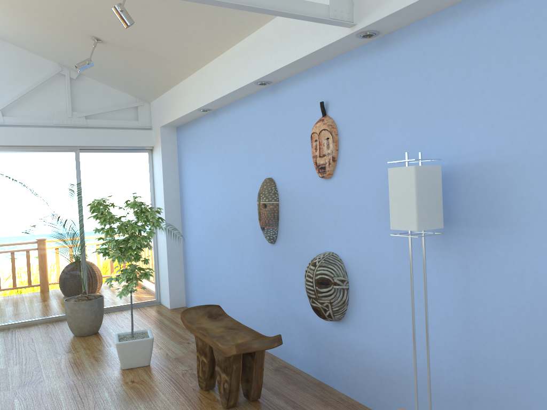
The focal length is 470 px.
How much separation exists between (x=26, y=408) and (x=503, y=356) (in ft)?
9.65

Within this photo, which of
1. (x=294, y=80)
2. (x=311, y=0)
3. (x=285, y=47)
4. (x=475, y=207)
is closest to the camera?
(x=475, y=207)

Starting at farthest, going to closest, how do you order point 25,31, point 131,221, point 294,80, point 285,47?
point 25,31 → point 131,221 → point 294,80 → point 285,47

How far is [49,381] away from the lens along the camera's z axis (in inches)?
142

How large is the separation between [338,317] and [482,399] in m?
1.04

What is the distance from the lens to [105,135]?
5.65m

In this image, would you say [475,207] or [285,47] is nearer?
[475,207]

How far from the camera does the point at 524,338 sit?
2.02m

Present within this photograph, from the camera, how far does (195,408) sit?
119 inches

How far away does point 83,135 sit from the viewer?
5.52 meters

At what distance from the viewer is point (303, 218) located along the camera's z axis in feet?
11.3

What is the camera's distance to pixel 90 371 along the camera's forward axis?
3769 mm

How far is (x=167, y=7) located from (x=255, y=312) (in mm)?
2587

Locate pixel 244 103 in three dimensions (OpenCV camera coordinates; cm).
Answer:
(-26, -89, 416)

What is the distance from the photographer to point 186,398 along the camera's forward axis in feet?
10.5

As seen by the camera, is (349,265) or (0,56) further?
(0,56)

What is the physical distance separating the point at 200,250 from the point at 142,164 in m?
1.50

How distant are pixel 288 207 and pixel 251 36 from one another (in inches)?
52.0

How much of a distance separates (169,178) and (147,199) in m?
0.51

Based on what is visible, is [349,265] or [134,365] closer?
[349,265]

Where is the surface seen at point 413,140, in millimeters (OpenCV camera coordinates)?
(735, -339, 2493)

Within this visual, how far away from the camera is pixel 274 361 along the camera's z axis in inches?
150

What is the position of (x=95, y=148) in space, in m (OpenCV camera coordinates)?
(-2.12, -0.68, 5.63)
